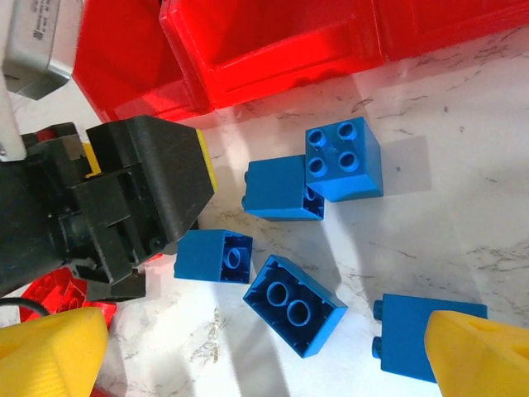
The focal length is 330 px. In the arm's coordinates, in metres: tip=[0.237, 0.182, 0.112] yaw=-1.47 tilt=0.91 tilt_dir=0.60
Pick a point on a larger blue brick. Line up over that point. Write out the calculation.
Larger blue brick: at (302, 310)
Where the gripper would land: (366, 321)
Error right in the image ~ -0.031 m
Error up in the image ~ 0.006 m
Image right, in the arm's axes = (cos(yaw), sin(yaw)) = (cos(-1.47), sin(-1.47)) = (0.101, -0.995)
Image up, in the arm's axes = (-sin(yaw), cos(yaw)) = (0.995, 0.101)
Move = error right * image right + error up * image up = -0.031 * (0.101, -0.995) + 0.006 * (0.995, 0.101) = (0.003, 0.031) m
Target = tip + move = (0.237, 0.182) + (0.003, 0.031) = (0.240, 0.213) m
Length of the move = sqrt(0.003**2 + 0.031**2) = 0.031 m
Lined up before the move (within 0.02 m)? 0.031 >= 0.02, so no
